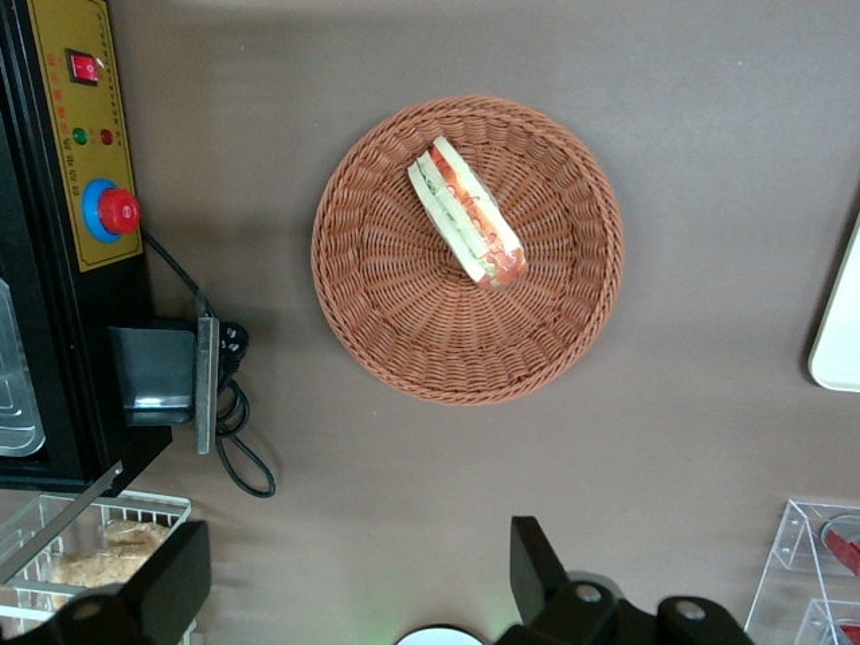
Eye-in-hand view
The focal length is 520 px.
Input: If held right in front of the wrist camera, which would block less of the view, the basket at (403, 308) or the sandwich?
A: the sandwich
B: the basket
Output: A
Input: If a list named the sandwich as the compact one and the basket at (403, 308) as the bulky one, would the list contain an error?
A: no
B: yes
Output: A
